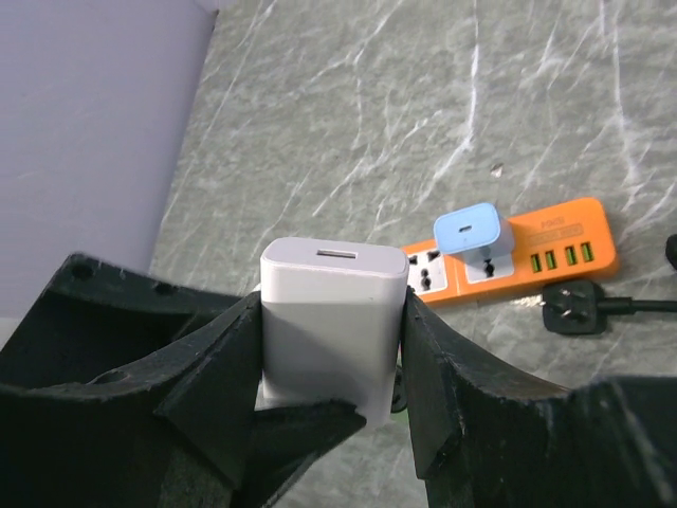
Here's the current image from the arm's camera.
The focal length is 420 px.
What's the range from the camera to pixel x=307, y=412 in cm?
13.4 cm
What's the range from the camera to the orange strip at x=530, y=246 in cm?
28.5 cm
What's the range from the camera to pixel x=271, y=446 in cm?
14.3 cm
What's the range from the camera to pixel x=249, y=278 in cm?
49.3 cm
What's the range from the camera to pixel x=96, y=20 in cm?
59.1 cm
What's the range from the camera to pixel x=335, y=347 in cm?
13.1 cm
Pick the nearer of pixel x=615, y=174 and pixel x=496, y=74.
Pixel x=615, y=174
Estimate the real-world distance between the orange strip at x=530, y=246 and pixel x=496, y=74. In cm, please.
16.9 cm
